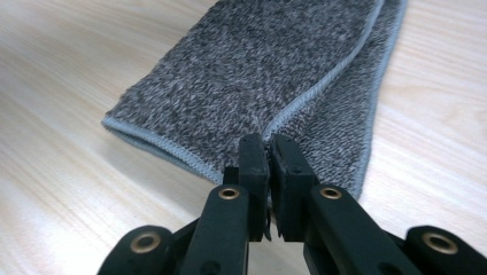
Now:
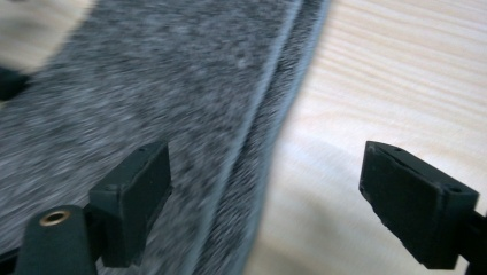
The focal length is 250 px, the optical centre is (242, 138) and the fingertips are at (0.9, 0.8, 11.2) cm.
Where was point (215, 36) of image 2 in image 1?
[320, 19]
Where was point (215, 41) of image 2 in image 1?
[320, 23]
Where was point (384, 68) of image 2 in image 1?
[461, 56]
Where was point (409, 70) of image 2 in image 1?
[484, 58]
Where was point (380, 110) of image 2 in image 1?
[460, 86]
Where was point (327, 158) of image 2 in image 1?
[418, 117]
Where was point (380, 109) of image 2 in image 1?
[460, 85]
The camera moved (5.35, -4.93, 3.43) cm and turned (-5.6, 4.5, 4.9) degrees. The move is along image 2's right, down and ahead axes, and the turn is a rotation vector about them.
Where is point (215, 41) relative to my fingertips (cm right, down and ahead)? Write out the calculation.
In image 1: (320, 23)
Lens distortion: small
With the camera's turn undone = (320, 23) rotated by (5.6, -4.5, -4.9) degrees = (291, -11)
Parallax in x = 291 − 215 = 76 px
Pixels from centre = 291 − 242 = 49 px
Depth = (focal length × move right − pixels from centre × move ahead) ÷ parallax = (250 × 5.35 − 49 × 3.43) ÷ 76 = (1337.5 − 168.07) ÷ 76 = 1169.43 ÷ 76 = 15.4 cm
Right of the camera = (x − centre x) × depth ÷ focal length = (215 − 242) × 15.4 ÷ 250 = -1.7 cm
Down from the camera = (y − centre y) × depth ÷ focal length = (41 − 138) × 15.4 ÷ 250 = -6.0 cm
From the fingertips = (right, down, depth) − fingertips = (-1.7, -6.0, 15.4) − (0.9, 0.8, 11.2) = (-2.6, -6.8, 4.2) cm
Would closing now pinch that exact spot? no
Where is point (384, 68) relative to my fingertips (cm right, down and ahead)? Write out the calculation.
In image 1: (461, 56)
Lens distortion: small
With the camera's turn undone = (461, 56) rotated by (5.6, -4.5, -4.9) degrees = (428, 17)
Parallax in y = 17 − 68 = -51 px
Pixels from centre = 17 − 138 = -121 px
Depth = (focal length × move down − pixels from centre × move ahead) ÷ parallax = (250 × (-4.93) − (-121) × 3.43) ÷ (-51) = (-1232.5 − (-415.03)) ÷ (-51) = -817.47 ÷ (-51) = 16.0 cm
Right of the camera = (x − centre x) × depth ÷ focal length = (384 − 242) × 16.0 ÷ 250 = 9.1 cm
Down from the camera = (y − centre y) × depth ÷ focal length = (68 − 138) × 16.0 ÷ 250 = -4.5 cm
From the fingertips = (right, down, depth) − fingertips = (9.1, -4.5, 16.0) − (0.9, 0.8, 11.2) = (8.2, -5.3, 4.8) cm
Would closing now pinch that exact spot? no
